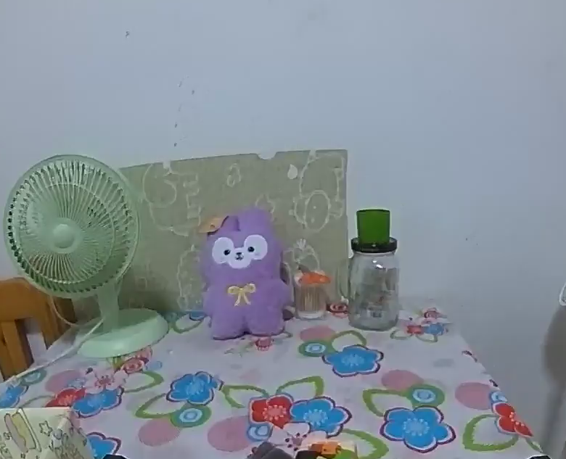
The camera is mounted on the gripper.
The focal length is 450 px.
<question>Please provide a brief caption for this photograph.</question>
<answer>Assorted items on a floral-covered table</answer>
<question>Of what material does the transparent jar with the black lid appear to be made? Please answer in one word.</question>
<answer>Glass</answer>
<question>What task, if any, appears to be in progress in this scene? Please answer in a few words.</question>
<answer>No clear task is visible</answer>
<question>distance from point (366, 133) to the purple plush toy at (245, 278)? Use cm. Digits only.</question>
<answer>32.6</answer>
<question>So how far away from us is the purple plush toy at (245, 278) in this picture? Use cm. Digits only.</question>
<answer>69.7</answer>
